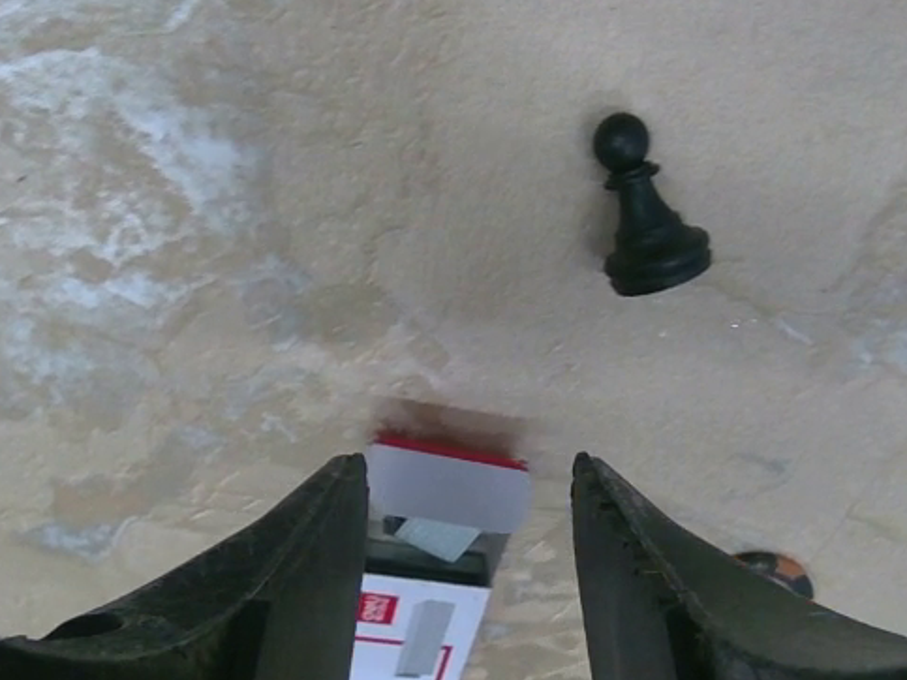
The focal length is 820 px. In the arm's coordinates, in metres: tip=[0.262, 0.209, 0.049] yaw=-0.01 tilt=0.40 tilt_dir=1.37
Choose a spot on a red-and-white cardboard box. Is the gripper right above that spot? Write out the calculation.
Red-and-white cardboard box: pixel (451, 487)
Spot straight below the gripper: (451, 412)
Gap right in the picture ≈ -0.001 m
Gap up in the picture ≈ -0.013 m
Picture right, in the arm's axes = (cos(yaw), sin(yaw)) = (cos(-0.01), sin(-0.01)) = (1.000, -0.010)
Picture up, in the arm's axes = (-sin(yaw), cos(yaw)) = (0.010, 1.000)
Move = gap right × picture right + gap up × picture up = -0.001 × (1.000, -0.010) + (-0.013) × (0.010, 1.000) = (-0.001, -0.013) m
Goal = tip + move = (0.262, 0.209) + (-0.001, -0.013) = (0.261, 0.196) m
Distance to move = √((-0.001)² + (-0.013)²) = 0.013 m
Lined up (within 0.02 m)? 0.013 < 0.02, so yes
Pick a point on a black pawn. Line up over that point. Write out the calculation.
Black pawn: pixel (656, 260)
Spot straight below the gripper: (451, 412)
Gap right in the picture ≈ 0.038 m
Gap up in the picture ≈ 0.042 m
Picture right, in the arm's axes = (cos(yaw), sin(yaw)) = (cos(-0.01), sin(-0.01)) = (1.000, -0.010)
Picture up, in the arm's axes = (-sin(yaw), cos(yaw)) = (0.010, 1.000)
Move = gap right × picture right + gap up × picture up = 0.038 × (1.000, -0.010) + 0.042 × (0.010, 1.000) = (0.038, 0.042) m
Goal = tip + move = (0.262, 0.209) + (0.038, 0.042) = (0.300, 0.251) m
Distance to move = √(0.038² + 0.042²) = 0.057 m
Lined up before the move (within 0.02 m)? 0.057 ≥ 0.02, so no
